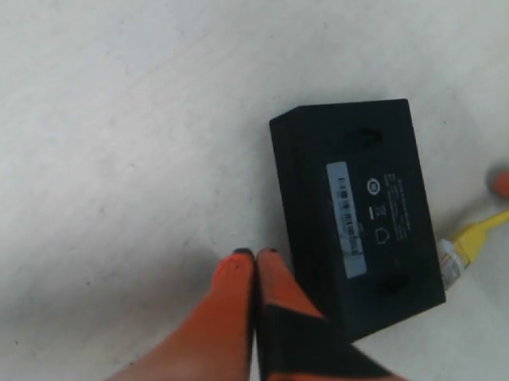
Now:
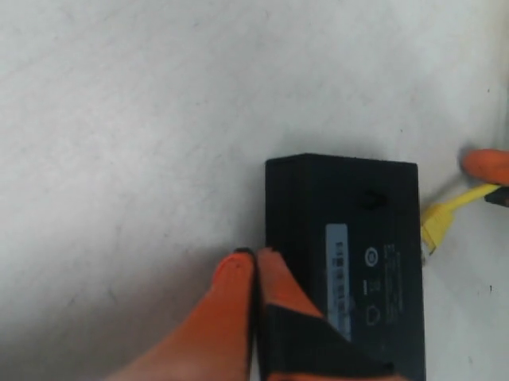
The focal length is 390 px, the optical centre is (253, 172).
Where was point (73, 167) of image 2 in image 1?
[184, 145]
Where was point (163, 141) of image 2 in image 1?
[245, 128]
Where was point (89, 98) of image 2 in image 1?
[194, 96]
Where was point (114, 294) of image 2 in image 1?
[213, 240]
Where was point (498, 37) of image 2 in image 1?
out of view
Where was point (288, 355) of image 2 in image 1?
on the gripper
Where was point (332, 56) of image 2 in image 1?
[376, 61]
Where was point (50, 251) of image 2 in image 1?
[170, 205]
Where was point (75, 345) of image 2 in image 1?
[187, 274]
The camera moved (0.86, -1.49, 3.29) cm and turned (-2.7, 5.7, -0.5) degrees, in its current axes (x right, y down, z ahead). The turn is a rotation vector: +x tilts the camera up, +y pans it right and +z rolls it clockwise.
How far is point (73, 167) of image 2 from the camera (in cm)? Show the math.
Match in image 1: (184, 145)
Lens distortion: small
With the camera's turn undone = (184, 145) rotated by (2.7, -5.7, 0.5) degrees = (143, 125)
Parallax in x = 143 - 73 = 70 px
Pixels from centre = 143 - 253 = -110 px
Depth = (focal length * move right - pixels from centre * move ahead) / parallax = (390 * 0.86 - (-110) * 3.29) / 70 = (335.4 - (-361.9)) / 70 = 697.3 / 70 = 10.0 cm
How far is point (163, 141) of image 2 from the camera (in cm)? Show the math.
Match in image 1: (245, 128)
Lens distortion: small
With the camera's turn undone = (245, 128) rotated by (2.7, -5.7, 0.5) degrees = (206, 109)
Parallax in x = 206 - 163 = 43 px
Pixels from centre = 206 - 253 = -47 px
Depth = (focal length * move right - pixels from centre * move ahead) / parallax = (390 * 0.86 - (-47) * 3.29) / 43 = (335.4 - (-154.63)) / 43 = 490.03 / 43 = 11.4 cm
